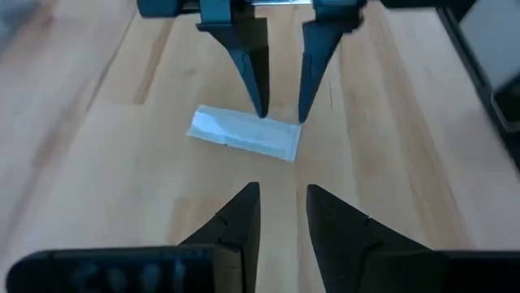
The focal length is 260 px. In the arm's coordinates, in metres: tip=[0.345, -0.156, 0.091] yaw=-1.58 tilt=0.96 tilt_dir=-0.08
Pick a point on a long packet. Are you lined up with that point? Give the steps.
Long packet: at (244, 134)
Spot straight below the gripper: (264, 245)
Offset right in the picture: about -0.018 m
Offset up in the picture: about 0.086 m
Picture right, in the arm's axes = (cos(yaw), sin(yaw)) = (cos(-1.58), sin(-1.58)) = (-0.009, -1.000)
Picture up, in the arm's axes = (-sin(yaw), cos(yaw)) = (1.000, -0.009)
Move = offset right * picture right + offset up * picture up = -0.018 * (-0.009, -1.000) + 0.086 * (1.000, -0.009) = (0.086, 0.017) m
Target = tip + move = (0.345, -0.156) + (0.086, 0.017) = (0.431, -0.139) m
Length of the move = sqrt(0.086^2 + 0.017^2) = 0.088 m
Lined up (within 0.02 m)? 0.088 >= 0.02, so no
